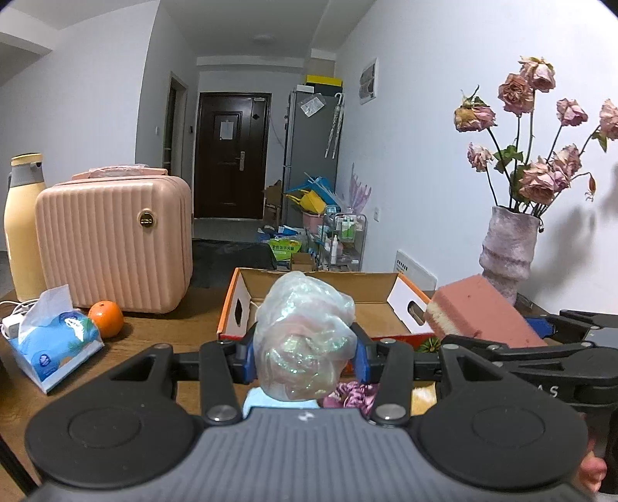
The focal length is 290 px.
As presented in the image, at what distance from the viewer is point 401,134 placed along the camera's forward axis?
1.530 m

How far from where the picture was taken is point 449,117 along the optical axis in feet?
3.424

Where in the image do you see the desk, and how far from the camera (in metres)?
[185,328], 0.438 metres

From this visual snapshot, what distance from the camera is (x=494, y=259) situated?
53.9cm

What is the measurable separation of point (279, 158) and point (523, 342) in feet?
15.426

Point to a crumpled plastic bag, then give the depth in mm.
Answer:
(305, 331), 113 mm

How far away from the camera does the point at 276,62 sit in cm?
368.2

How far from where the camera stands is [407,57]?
4.382 ft

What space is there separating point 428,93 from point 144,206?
139.0 centimetres

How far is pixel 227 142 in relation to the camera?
14.042ft

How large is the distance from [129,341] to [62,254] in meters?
0.205

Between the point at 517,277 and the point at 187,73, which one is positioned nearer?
the point at 517,277

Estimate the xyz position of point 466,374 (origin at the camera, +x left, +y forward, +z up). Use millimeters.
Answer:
(-55, 83, -40)

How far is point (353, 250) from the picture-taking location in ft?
7.015

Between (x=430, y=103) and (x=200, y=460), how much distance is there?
5.009ft

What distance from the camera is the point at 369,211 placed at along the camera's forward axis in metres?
2.026

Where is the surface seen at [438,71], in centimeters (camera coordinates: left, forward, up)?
(-63.1, 106.6, 89.2)

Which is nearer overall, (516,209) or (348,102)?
(516,209)

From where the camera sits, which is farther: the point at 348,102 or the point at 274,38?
the point at 274,38
